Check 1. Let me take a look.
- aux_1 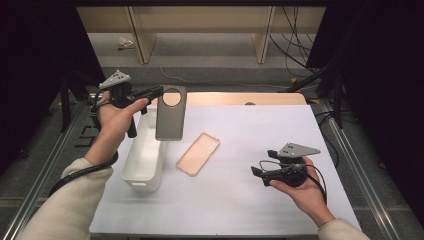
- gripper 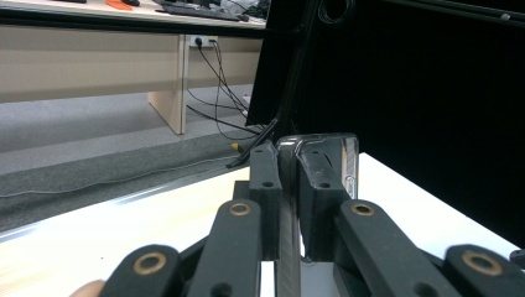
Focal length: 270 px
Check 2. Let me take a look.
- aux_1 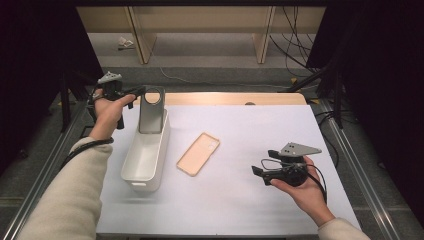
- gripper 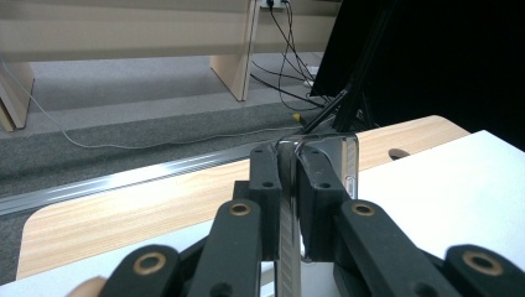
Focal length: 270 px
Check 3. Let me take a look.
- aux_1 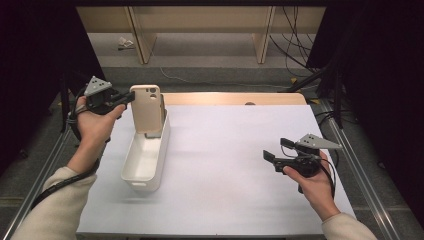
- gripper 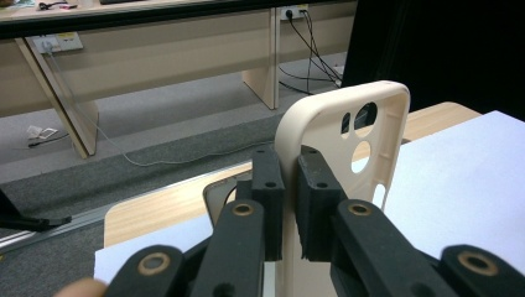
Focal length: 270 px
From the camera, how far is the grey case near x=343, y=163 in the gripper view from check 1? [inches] Approximately 5.1 in.
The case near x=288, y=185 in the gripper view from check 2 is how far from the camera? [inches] Somewhere near 4.0 in.
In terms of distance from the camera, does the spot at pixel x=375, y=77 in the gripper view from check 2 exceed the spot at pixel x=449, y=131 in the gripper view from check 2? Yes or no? Yes.
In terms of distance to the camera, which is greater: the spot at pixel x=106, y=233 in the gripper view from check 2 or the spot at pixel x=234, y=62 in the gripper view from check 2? The spot at pixel x=234, y=62 in the gripper view from check 2 is farther.
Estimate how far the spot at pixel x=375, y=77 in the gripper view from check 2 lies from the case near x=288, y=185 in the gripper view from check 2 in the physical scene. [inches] Estimated: 58.8 in.
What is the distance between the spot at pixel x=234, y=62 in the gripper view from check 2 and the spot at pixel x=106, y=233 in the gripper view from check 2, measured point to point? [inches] That's roughly 62.6 in.
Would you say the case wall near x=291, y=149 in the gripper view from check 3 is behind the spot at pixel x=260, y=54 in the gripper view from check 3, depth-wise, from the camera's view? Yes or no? No.
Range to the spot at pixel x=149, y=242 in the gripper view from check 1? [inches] 14.6 in.
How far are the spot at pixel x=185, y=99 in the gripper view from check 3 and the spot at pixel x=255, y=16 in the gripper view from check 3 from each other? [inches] I get 34.9 in.
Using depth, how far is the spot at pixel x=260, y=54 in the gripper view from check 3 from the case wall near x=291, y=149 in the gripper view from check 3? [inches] The distance is about 65.2 in.
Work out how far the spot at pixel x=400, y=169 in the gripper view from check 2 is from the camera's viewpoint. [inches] I'd estimate 16.9 in.
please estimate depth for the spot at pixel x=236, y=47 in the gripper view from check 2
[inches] I'd estimate 61.7 in.
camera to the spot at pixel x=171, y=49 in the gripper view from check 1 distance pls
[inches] Around 59.0 in.
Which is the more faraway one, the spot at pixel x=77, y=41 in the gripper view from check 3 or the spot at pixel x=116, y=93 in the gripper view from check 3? The spot at pixel x=116, y=93 in the gripper view from check 3 sits farther back.
